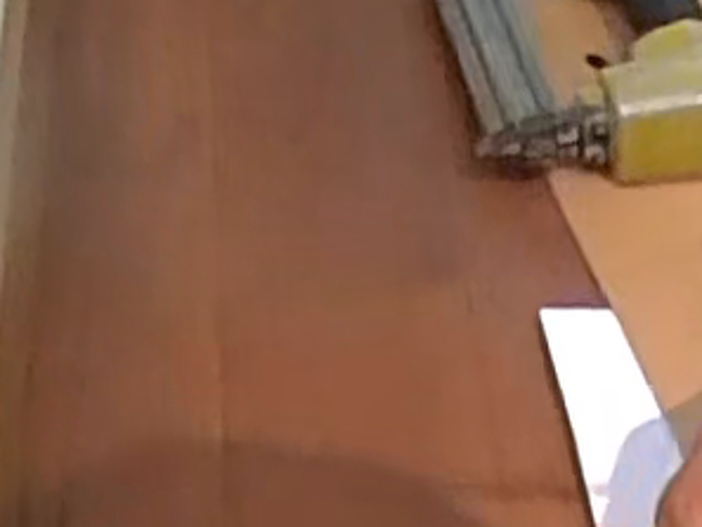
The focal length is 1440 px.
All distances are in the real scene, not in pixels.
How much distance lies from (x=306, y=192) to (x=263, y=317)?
0.073 meters

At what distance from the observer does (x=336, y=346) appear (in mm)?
725

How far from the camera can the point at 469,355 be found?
72.0 centimetres

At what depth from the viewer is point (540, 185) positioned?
767 mm

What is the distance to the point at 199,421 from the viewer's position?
701 millimetres

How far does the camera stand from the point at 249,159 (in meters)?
0.771

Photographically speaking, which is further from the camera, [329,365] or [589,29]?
[589,29]

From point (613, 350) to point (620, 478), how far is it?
0.271 ft

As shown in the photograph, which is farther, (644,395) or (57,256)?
(57,256)

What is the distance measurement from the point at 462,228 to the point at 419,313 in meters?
0.055

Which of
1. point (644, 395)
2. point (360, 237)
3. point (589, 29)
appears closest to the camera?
point (644, 395)

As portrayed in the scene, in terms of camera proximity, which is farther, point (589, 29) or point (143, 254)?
point (589, 29)

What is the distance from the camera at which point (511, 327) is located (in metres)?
0.721

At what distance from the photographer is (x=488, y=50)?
834 millimetres

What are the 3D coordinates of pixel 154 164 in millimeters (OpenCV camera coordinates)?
(-106, -53, 787)

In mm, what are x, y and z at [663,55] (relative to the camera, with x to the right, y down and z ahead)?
(163, -109, 751)

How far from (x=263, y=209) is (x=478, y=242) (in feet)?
0.371

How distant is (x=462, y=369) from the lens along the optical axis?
0.718 m

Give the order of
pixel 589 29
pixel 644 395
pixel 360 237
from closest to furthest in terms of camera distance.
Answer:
pixel 644 395
pixel 360 237
pixel 589 29

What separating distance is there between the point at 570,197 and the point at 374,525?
0.226 m

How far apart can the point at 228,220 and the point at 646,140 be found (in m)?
0.223

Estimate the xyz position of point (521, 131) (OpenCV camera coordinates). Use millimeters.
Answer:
(90, -69, 757)

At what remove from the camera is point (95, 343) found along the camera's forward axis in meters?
0.738
